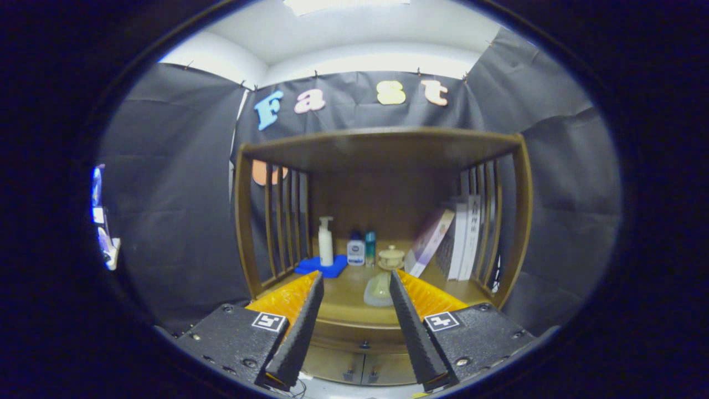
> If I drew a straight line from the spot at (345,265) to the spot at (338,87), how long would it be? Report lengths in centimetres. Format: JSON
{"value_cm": 148.5}
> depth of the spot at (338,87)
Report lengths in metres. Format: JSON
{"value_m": 1.188}
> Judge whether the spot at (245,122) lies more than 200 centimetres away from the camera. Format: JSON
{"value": false}
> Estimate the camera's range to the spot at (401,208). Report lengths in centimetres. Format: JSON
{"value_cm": 58.6}
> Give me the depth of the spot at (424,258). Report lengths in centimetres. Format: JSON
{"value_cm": 42.2}
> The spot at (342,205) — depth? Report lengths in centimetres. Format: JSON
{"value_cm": 62.4}
